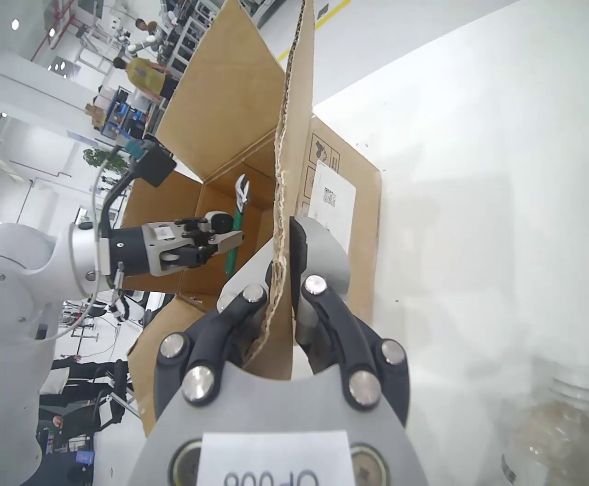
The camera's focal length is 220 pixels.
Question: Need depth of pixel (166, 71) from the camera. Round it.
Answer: 150 inches

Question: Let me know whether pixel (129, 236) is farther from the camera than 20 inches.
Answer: no

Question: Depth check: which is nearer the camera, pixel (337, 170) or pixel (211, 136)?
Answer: pixel (337, 170)

